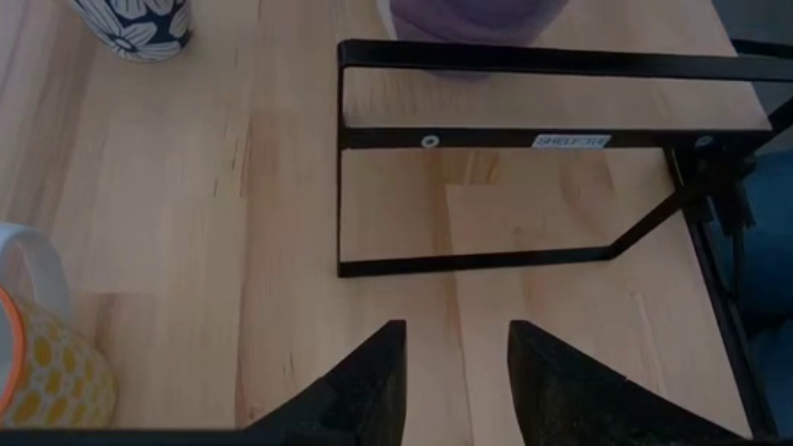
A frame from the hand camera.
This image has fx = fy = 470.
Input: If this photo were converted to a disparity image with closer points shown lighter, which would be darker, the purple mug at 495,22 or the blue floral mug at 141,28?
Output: the blue floral mug
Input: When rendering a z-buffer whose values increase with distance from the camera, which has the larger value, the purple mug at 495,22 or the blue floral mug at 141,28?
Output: the blue floral mug
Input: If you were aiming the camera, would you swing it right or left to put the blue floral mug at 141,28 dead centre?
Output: left
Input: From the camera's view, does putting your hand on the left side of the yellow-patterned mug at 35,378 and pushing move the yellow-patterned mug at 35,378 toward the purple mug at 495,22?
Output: yes
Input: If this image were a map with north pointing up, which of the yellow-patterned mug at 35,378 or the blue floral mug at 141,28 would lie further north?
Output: the blue floral mug
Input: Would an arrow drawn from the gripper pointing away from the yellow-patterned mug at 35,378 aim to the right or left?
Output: right
